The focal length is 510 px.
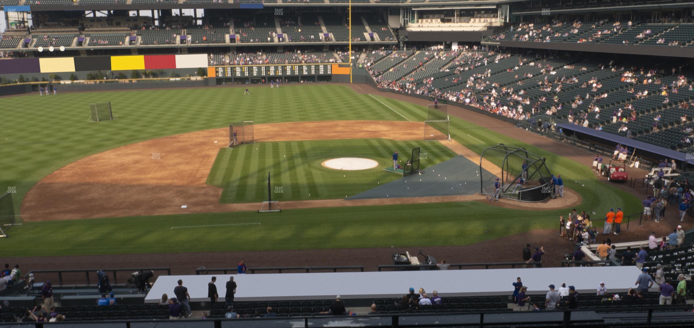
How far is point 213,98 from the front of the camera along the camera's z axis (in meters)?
68.8

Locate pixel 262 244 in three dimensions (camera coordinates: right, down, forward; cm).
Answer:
(-368, 349, 2230)

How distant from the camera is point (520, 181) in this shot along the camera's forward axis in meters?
28.6

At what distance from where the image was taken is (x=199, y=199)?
28172 millimetres

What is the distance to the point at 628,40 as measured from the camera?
49.2 metres

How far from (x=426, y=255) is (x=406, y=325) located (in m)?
13.0

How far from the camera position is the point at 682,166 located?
1254 inches

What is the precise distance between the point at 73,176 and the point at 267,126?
1973 centimetres

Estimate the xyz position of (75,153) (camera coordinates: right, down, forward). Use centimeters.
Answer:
(-2029, -77, 3834)

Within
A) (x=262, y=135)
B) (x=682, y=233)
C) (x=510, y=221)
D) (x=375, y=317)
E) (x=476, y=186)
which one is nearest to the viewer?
(x=375, y=317)

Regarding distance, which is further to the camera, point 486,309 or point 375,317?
point 486,309

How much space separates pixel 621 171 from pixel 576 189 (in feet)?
12.7

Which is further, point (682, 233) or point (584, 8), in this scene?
point (584, 8)

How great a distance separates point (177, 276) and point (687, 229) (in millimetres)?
22324

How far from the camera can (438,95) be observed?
65.9 m

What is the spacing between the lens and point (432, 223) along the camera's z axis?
24.6 metres

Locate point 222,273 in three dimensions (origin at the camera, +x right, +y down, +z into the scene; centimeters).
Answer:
(-473, 416, 1945)

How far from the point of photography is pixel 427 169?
33.8 meters

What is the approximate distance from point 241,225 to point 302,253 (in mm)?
4614

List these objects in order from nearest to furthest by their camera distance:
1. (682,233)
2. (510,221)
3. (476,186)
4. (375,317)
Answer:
1. (375,317)
2. (682,233)
3. (510,221)
4. (476,186)

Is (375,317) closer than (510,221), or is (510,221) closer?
(375,317)

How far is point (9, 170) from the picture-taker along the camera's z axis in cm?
3356

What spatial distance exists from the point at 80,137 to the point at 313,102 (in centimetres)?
2809
